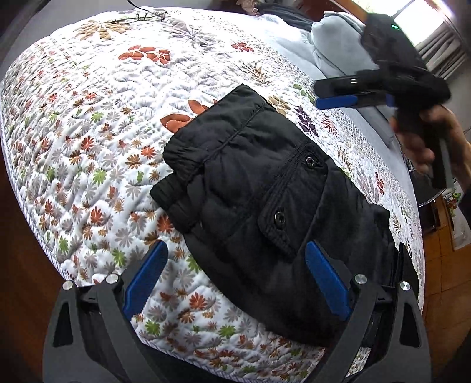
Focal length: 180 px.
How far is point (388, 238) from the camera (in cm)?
24.8
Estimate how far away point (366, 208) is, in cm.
22.5
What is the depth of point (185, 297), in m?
0.12
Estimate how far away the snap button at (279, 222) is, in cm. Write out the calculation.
Actual span ≈ 1.3 cm
Endpoints: (279, 210), (279, 229)
Span in pixels = 229 - 210 = 19 px
Distance from the camera = focal length × actual span / span in pixels = 180 × 1.3 / 19 = 12.3 cm
